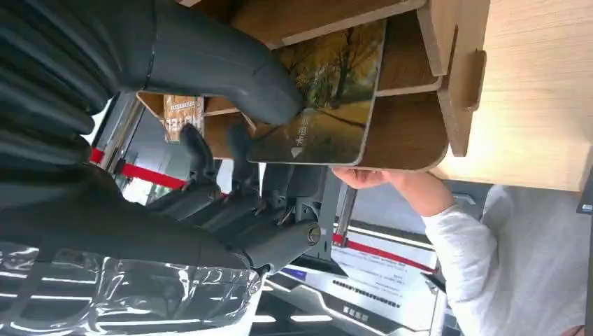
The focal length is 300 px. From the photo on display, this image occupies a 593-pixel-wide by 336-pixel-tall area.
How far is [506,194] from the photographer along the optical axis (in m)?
0.69

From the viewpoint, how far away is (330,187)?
5.503ft

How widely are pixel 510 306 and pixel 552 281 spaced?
0.10 m

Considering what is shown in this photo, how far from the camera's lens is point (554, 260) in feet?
1.92

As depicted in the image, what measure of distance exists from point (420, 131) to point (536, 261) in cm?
63.3

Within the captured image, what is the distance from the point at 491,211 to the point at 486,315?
234 mm

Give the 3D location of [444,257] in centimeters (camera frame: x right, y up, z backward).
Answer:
(29.7, -17.6, -60.7)

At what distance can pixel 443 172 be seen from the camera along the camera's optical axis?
543mm

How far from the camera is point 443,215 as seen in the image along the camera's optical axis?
58.2 centimetres

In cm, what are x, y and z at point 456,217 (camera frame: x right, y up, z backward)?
(30.7, -9.1, -58.1)

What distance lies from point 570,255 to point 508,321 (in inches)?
6.90

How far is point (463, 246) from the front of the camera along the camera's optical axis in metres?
0.59

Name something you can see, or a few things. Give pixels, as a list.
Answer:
- landscape-printed card [329,98]

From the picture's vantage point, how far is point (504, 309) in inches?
23.13

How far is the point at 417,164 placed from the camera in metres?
0.15
